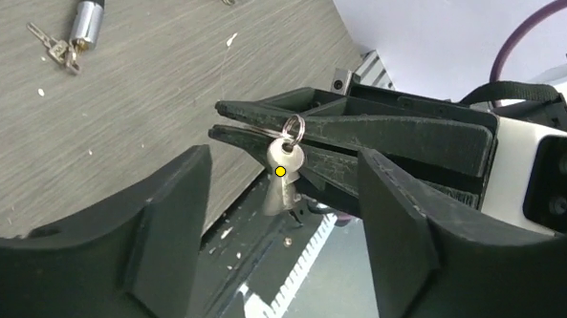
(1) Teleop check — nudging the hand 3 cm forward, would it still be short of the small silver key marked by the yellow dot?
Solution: Nope.
